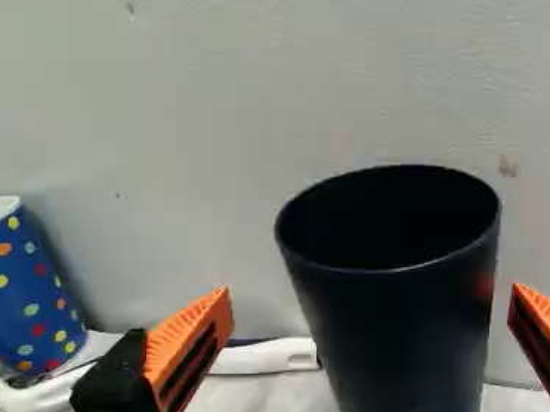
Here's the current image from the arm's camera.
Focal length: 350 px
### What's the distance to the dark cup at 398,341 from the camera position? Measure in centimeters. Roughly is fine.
12

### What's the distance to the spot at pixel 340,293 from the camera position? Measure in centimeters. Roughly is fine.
11

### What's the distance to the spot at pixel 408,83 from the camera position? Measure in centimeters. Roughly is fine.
16

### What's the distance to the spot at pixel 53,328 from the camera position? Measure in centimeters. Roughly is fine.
36

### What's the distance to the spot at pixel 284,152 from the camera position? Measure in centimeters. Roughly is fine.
22

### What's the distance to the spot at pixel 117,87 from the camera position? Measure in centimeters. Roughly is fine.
26

